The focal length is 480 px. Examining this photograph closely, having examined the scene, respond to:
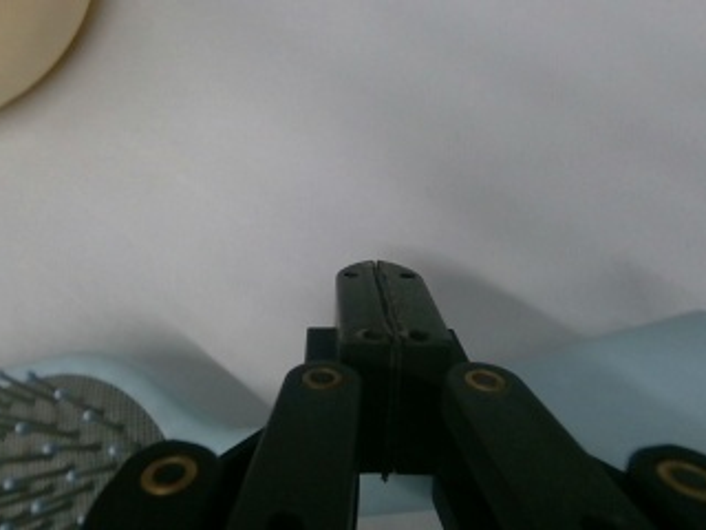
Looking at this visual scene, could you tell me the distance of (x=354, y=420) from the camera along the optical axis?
2.42 inches

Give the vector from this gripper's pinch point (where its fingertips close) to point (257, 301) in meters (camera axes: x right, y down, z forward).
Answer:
(-0.027, 0.003, 0.012)

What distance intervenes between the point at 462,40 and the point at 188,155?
84 millimetres

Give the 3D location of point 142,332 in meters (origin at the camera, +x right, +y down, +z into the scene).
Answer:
(-0.057, 0.018, 0.126)

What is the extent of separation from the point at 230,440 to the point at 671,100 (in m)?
0.139

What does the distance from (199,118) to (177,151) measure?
0.012m

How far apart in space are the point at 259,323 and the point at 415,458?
0.196 feet

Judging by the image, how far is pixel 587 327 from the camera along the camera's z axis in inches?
4.47

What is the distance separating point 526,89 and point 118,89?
120 millimetres

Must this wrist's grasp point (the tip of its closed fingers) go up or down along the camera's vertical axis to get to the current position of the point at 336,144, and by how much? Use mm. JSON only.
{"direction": "up", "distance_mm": 40}

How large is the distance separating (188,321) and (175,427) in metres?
0.027

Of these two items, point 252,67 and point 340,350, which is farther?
point 252,67

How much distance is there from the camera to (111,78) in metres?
0.146

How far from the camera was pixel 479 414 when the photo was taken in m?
0.063

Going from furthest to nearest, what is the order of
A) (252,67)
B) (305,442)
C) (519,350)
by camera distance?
(252,67)
(519,350)
(305,442)

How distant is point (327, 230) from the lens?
12.7cm

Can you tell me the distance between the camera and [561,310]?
0.115 m

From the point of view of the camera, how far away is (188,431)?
0.386ft

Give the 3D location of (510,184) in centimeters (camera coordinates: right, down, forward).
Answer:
(4.0, -2.1, 12.5)

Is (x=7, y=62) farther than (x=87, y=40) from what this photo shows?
No

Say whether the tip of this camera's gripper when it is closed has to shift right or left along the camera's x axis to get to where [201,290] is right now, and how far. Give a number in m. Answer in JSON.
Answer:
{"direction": "left", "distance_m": 0.043}

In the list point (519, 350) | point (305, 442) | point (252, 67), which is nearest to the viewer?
point (305, 442)

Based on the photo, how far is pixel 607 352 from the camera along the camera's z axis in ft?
0.358

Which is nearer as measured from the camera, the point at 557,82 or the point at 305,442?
the point at 305,442

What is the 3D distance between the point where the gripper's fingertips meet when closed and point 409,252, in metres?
0.018

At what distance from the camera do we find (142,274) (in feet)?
0.426

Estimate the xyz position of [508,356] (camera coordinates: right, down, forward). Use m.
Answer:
(0.036, 0.021, 0.114)
